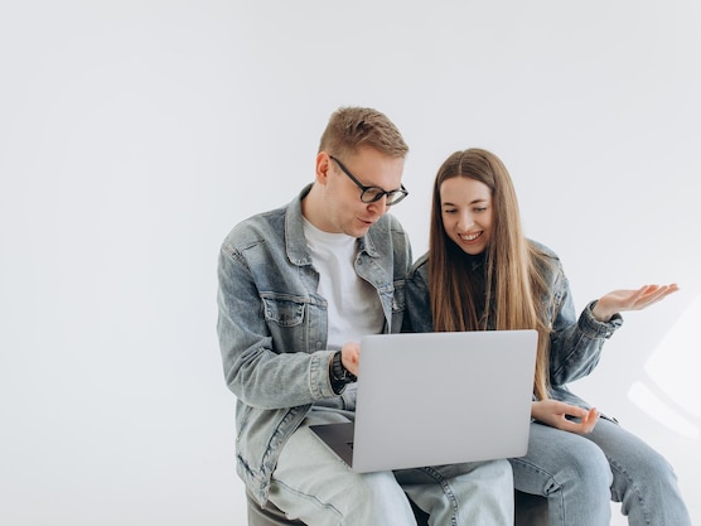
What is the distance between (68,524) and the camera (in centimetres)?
247

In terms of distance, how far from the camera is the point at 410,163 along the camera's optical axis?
3.14 metres

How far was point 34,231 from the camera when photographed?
2.96 metres

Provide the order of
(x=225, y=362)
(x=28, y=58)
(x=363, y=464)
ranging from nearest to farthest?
(x=363, y=464) → (x=225, y=362) → (x=28, y=58)

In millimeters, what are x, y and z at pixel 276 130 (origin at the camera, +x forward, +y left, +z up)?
(3072, 280, 502)

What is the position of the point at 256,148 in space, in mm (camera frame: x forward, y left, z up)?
(3070, 356, 435)

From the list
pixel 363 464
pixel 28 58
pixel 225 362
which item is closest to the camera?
pixel 363 464

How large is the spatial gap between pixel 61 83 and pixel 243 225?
1.45 m

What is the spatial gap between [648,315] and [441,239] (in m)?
1.82

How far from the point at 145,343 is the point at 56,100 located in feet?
3.11

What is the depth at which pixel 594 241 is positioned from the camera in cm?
343

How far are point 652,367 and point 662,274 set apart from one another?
0.40 meters

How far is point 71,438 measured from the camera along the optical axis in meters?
2.88

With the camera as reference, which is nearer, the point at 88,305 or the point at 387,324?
the point at 387,324

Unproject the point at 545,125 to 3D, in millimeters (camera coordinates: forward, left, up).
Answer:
(3366, -807, 569)

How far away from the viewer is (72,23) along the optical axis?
115 inches

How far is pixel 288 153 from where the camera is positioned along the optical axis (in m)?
3.08

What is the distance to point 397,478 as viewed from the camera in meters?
1.69

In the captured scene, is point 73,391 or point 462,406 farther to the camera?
point 73,391

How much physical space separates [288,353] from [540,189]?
193cm

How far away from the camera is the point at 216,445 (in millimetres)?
2973

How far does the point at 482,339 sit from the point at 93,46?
2075 millimetres

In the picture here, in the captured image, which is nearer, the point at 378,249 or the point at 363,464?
the point at 363,464
